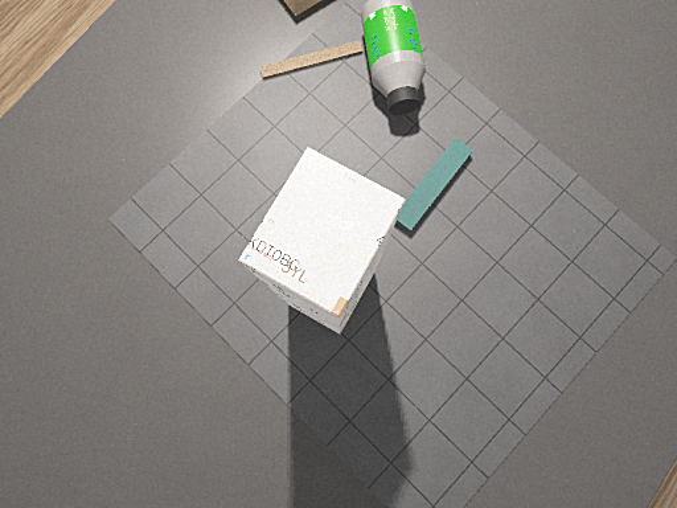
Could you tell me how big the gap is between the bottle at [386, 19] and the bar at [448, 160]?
46 millimetres

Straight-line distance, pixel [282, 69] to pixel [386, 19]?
115 millimetres

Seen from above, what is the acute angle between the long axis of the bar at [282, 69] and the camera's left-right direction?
16°

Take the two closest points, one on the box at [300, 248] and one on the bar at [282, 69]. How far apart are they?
182 millimetres

